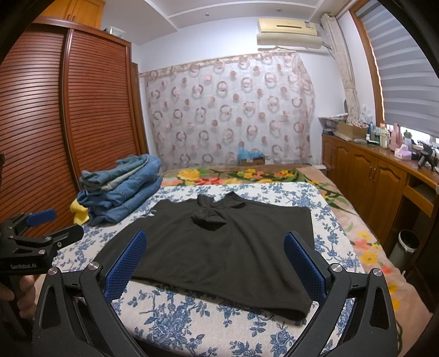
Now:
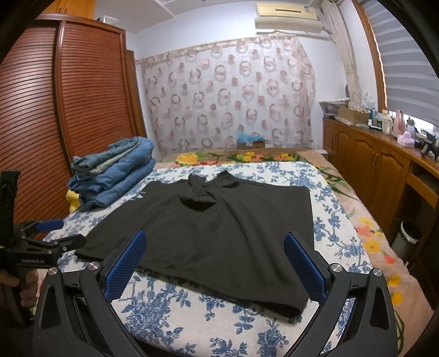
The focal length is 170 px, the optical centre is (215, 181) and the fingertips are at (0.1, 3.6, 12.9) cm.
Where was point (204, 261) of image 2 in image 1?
[219, 275]
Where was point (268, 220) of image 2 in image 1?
[274, 238]
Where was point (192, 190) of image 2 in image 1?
[202, 210]
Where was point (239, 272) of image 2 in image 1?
[251, 284]
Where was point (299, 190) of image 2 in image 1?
[301, 210]
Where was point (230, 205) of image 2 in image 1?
[238, 225]
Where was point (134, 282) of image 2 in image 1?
[154, 296]
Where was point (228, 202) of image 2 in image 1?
[237, 222]
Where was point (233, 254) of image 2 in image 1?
[244, 268]
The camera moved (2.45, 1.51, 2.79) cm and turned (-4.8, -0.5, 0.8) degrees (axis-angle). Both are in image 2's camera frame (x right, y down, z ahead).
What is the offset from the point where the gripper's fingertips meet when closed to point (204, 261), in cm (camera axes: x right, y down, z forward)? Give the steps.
Same point in image 1: (219, 275)
Lens distortion: too large to triangulate
Estimated depth ~ 20.1 cm
Right of the camera ~ -1.4 cm
Down from the camera ~ 10.2 cm
Offset = (right, down, depth) - fingertips = (-1.4, 10.2, 20.1) - (0.1, 3.6, 12.9) = (-1.5, 6.6, 7.2) cm
Would the fingertips close on that exact spot? no
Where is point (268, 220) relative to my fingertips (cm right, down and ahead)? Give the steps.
Same point in image 1: (274, 238)
Lens distortion: small
Corrected for the turn = (274, 238) rotated by (4.8, 0.5, -0.8) degrees = (275, 222)
Shift in x = 275 - 268 = 7 px, too small to triangulate
Estimated depth ~ 25.7 cm
Right of the camera ~ 8.6 cm
Down from the camera ~ 6.1 cm
Offset = (right, down, depth) - fingertips = (8.6, 6.1, 25.7) - (0.1, 3.6, 12.9) = (8.5, 2.5, 12.8) cm
Would the fingertips close on that exact spot? no
